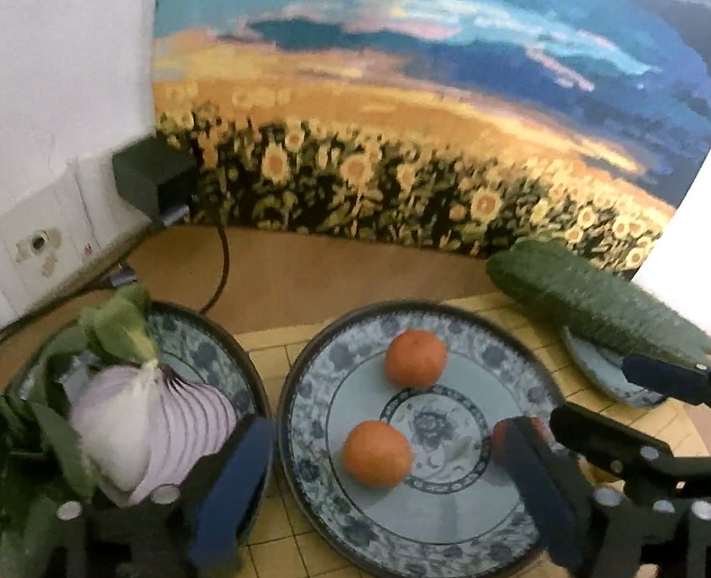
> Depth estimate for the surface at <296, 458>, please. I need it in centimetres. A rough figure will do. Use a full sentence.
The surface at <296, 458> appears at a camera distance of 16 centimetres.
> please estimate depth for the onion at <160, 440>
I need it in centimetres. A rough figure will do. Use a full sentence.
Along the camera's viewing axis, the onion at <160, 440> is 12 centimetres out.
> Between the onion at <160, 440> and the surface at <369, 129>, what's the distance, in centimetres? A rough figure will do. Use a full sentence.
The actual distance between the onion at <160, 440> and the surface at <369, 129> is close to 23 centimetres.
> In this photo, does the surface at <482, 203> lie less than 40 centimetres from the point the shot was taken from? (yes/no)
Yes.
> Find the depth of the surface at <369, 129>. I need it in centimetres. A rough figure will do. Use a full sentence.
Measured from the camera, the surface at <369, 129> is 25 centimetres away.
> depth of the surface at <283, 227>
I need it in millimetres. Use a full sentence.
The surface at <283, 227> sits 311 millimetres from the camera.
